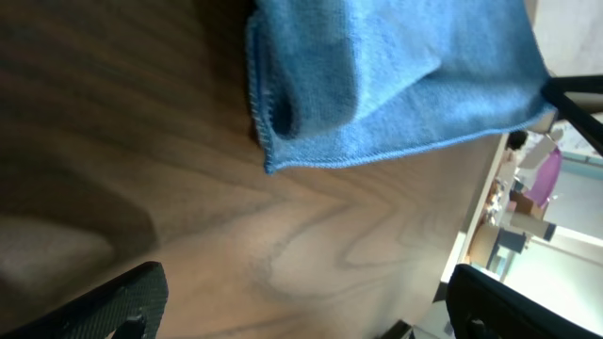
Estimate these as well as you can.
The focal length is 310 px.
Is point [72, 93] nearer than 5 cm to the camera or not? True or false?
false
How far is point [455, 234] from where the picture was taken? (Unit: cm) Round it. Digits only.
81
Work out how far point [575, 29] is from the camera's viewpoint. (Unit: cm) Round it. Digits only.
80
